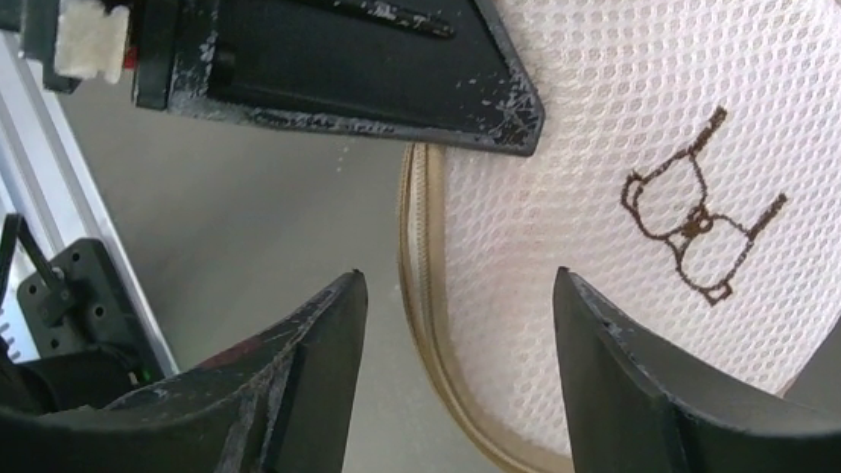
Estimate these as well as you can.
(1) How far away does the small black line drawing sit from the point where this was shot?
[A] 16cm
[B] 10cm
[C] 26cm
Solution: [A] 16cm
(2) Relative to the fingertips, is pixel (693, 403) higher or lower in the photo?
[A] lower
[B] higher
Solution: [A] lower
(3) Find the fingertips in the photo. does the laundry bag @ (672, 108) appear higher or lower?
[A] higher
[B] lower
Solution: [A] higher
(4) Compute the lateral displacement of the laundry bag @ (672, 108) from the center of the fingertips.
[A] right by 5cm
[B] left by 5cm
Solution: [A] right by 5cm
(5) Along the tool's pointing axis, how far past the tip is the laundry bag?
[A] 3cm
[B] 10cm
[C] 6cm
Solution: [A] 3cm
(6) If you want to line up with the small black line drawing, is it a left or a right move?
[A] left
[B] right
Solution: [B] right
